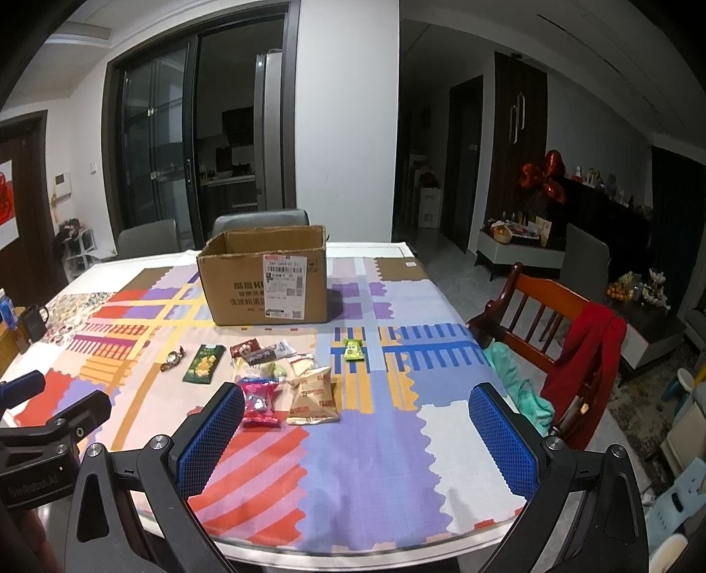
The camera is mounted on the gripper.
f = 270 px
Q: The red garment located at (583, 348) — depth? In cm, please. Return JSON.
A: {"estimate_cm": 45.2}
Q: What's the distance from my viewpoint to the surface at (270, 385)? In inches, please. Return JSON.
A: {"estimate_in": 13.9}
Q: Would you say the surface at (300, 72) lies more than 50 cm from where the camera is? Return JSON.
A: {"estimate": true}
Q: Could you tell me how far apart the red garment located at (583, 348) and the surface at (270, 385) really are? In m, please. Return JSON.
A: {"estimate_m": 0.639}
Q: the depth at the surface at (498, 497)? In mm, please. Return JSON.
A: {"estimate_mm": 225}
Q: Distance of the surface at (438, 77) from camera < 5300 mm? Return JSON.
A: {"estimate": true}
